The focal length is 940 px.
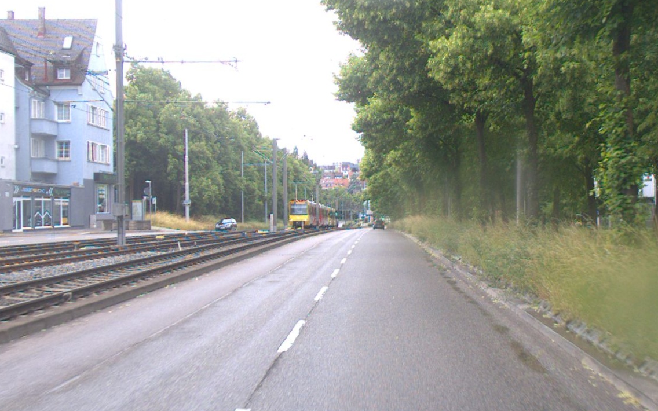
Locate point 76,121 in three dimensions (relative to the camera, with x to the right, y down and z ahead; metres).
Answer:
(-21.16, -6.77, 80.66)

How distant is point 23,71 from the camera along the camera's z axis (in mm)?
78149

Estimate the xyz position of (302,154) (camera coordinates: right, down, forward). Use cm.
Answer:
(-210, -393, 7653)

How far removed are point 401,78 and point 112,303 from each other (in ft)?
63.4

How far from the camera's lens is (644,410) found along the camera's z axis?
6.99 m

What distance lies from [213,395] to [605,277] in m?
5.24

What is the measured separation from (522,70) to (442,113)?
406 inches

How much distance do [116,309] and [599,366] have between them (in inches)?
304

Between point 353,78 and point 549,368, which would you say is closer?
point 549,368

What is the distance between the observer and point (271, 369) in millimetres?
8933

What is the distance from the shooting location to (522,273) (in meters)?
16.4

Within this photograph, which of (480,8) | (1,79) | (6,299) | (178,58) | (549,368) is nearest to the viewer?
(549,368)

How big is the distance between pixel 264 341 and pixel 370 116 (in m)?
31.9

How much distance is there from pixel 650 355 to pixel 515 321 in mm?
4221

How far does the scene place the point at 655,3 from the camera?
46.9 ft

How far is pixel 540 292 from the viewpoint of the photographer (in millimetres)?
14459

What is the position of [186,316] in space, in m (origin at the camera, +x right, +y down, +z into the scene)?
(-1.97, 1.47, 13.17)

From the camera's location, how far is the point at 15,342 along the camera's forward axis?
10656 mm

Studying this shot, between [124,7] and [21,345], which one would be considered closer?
[21,345]

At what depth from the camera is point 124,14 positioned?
40.3 metres

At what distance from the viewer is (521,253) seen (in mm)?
16870

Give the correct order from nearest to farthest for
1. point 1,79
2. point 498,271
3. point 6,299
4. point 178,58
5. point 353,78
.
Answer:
point 6,299 < point 498,271 < point 353,78 < point 178,58 < point 1,79
